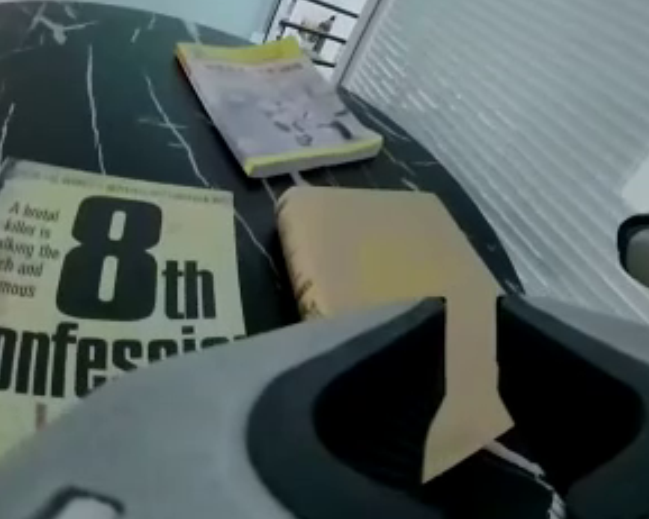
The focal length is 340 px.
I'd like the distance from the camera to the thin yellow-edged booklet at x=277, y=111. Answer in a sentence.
The thin yellow-edged booklet at x=277, y=111 has a depth from the camera of 15.9 inches.
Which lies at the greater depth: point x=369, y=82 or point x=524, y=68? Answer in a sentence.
Ranking point x=369, y=82 and point x=524, y=68 by depth, the farther comes out as point x=369, y=82.
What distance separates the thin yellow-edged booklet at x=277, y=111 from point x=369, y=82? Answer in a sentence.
A string stretched from the thin yellow-edged booklet at x=277, y=111 to point x=369, y=82 would measure 14.9 inches.
